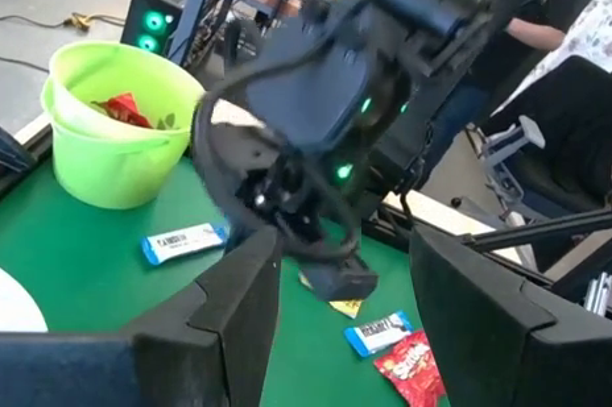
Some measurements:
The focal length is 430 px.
Q1. If a vertical crop line were drawn between the red candy at (406, 365) and the red packet at (119, 108), which side, left or right, should you keep to retain the red packet at (119, 108)?
A1. left

Q2. To slide the red packet at (119, 108) away from the red candy at (406, 365), which way do I push it, left or right, from the camera's view?
A2. left

